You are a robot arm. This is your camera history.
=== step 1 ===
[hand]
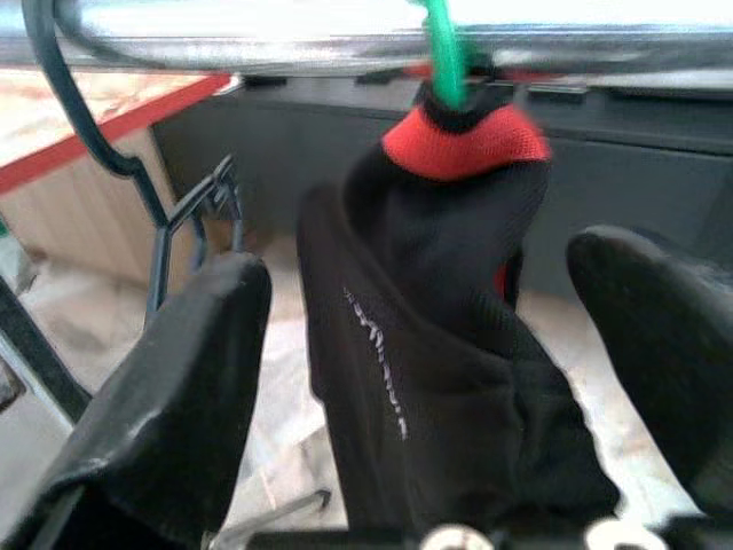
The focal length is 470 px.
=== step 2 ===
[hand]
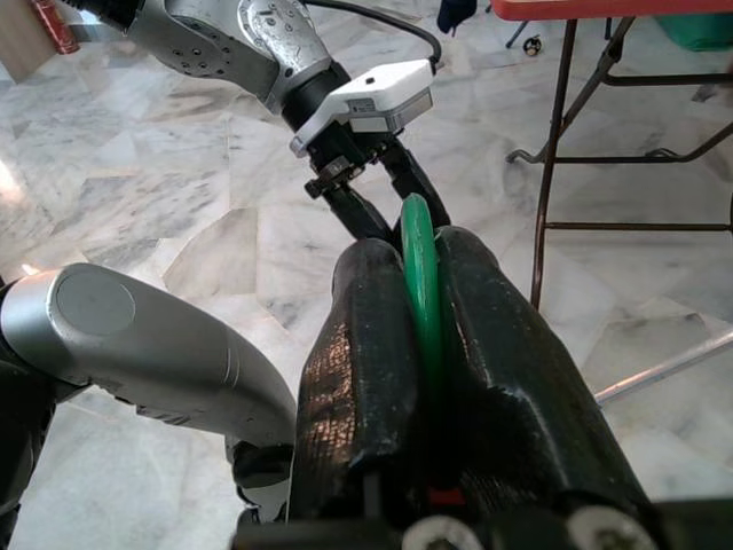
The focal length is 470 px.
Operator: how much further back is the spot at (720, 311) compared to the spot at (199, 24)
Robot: approximately 75.3 cm
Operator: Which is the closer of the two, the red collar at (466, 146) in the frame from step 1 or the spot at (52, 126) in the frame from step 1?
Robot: the red collar at (466, 146) in the frame from step 1
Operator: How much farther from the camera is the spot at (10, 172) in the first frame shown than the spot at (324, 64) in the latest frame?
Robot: 6.0 cm
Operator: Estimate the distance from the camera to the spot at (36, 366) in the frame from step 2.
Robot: approximately 29.2 cm
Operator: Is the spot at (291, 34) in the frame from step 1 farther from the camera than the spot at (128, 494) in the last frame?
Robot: no
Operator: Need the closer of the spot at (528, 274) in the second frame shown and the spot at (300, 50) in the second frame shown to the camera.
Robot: the spot at (300, 50) in the second frame shown
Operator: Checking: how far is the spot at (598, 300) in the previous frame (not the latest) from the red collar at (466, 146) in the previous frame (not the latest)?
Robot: approximately 4.5 cm
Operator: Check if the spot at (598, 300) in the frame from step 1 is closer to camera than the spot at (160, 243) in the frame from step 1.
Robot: yes
